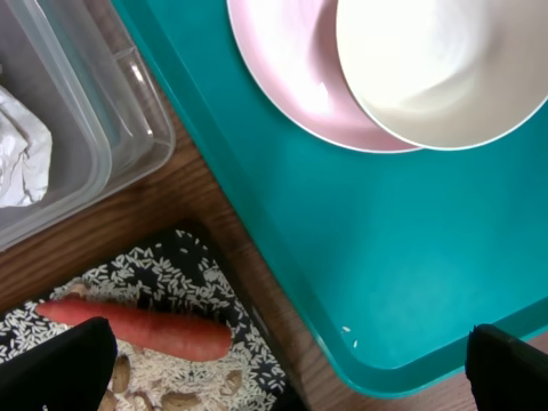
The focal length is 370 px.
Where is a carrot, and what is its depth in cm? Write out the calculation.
Position in the image: (188, 337)
Edges: (48, 302), (229, 347)
Apparent size = √((229 − 48)² + (347 − 302)²) = 187 px
Actual size ≈ 12.6 cm
Depth = focal length × actual size ÷ apparent size = 370 × 12.6 ÷ 187 = 24.9 cm
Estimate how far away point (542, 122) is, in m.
0.244
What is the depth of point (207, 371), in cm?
28.2
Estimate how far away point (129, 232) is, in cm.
25.7
